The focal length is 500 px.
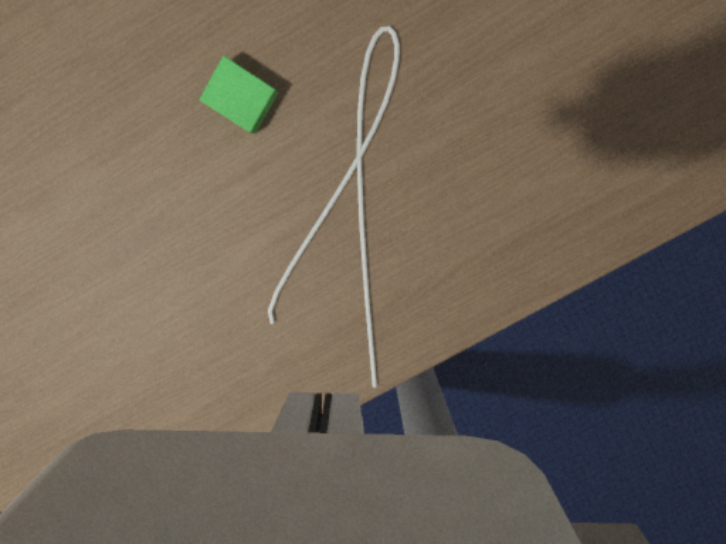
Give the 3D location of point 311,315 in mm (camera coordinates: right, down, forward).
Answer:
(-45, 37, 436)

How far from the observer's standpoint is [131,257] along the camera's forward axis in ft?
1.38

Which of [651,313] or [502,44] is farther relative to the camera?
[651,313]

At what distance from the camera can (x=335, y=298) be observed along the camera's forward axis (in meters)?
0.43

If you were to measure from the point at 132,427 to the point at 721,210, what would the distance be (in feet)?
1.78

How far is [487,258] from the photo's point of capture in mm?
427

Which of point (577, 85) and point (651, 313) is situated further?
point (651, 313)

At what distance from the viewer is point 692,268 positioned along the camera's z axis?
114.1cm

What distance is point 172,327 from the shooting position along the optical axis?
436 mm

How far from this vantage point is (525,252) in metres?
0.43

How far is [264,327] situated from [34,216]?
207 mm

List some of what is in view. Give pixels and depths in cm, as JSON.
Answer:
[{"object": "block", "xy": [238, 95], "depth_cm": 37.4}]

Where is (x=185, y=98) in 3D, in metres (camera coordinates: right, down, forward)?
(-0.139, -0.136, 0.394)

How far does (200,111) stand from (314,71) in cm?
9.4

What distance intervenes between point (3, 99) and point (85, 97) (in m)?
0.06

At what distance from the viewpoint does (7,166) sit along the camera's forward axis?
0.40m

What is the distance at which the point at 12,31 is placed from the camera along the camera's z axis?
0.38 m

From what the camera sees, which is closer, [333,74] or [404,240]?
[333,74]
